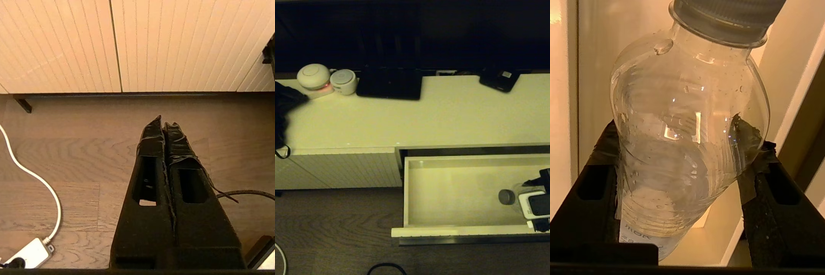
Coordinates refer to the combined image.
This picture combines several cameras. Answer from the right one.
**Question:** Is the spot at pixel (x=803, y=53) more in the foreground than the spot at pixel (x=711, y=221)? (yes/no)
**Answer:** yes

**Question:** How much distance separates the camera from the spot at pixel (x=807, y=37)?
**Answer:** 216 mm

**Question:** How distant is the spot at pixel (x=614, y=26) from the spot at pixel (x=724, y=203)?
**Answer:** 250 mm

**Question:** Say which is nearer to the lens: the spot at pixel (x=724, y=203) or the spot at pixel (x=802, y=59).
**Answer:** the spot at pixel (x=802, y=59)

**Question:** Say how far the spot at pixel (x=784, y=64) is from the spot at pixel (x=803, y=53).
**Answer:** 22 mm

**Question:** what is distance of the spot at pixel (x=784, y=64) to the camera
**Answer:** 239 mm

**Question:** Along the viewing direction, how far away is the spot at pixel (x=614, y=26)?
**Answer:** 216 mm

